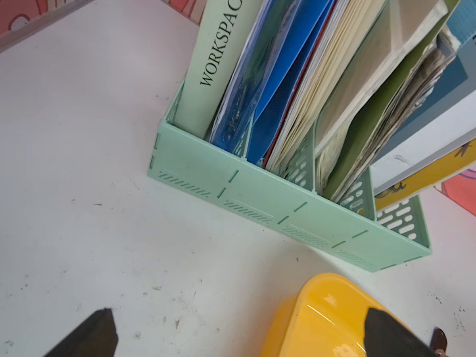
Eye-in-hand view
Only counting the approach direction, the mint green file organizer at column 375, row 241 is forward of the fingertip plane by 180 mm.
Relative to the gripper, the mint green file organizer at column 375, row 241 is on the right.
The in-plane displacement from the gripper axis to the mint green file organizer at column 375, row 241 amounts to 159 mm right and 115 mm down.
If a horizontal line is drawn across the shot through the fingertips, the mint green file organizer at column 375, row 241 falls above it.
